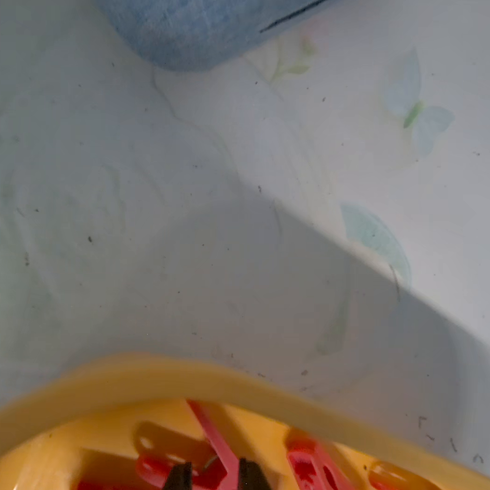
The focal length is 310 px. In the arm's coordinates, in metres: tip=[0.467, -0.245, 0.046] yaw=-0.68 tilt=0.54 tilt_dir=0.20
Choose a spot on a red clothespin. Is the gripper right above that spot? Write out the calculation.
Red clothespin: at (213, 480)
Where the gripper would land: (192, 427)
Offset right in the picture ≈ 0.008 m
Offset up in the picture ≈ -0.019 m
Picture right, in the arm's axes = (cos(yaw), sin(yaw)) = (cos(-0.68), sin(-0.68)) = (0.778, -0.629)
Picture up, in the arm's axes = (-sin(yaw), cos(yaw)) = (0.629, 0.778)
Move = offset right * picture right + offset up * picture up = 0.008 * (0.778, -0.629) + (-0.019) * (0.629, 0.778) = (-0.006, -0.020) m
Target = tip + move = (0.467, -0.245) + (-0.006, -0.020) = (0.461, -0.265) m
Distance to move = sqrt((-0.006)^2 + (-0.020)^2) = 0.021 m
Lined up (within 0.02 m)? 0.021 >= 0.02, so no
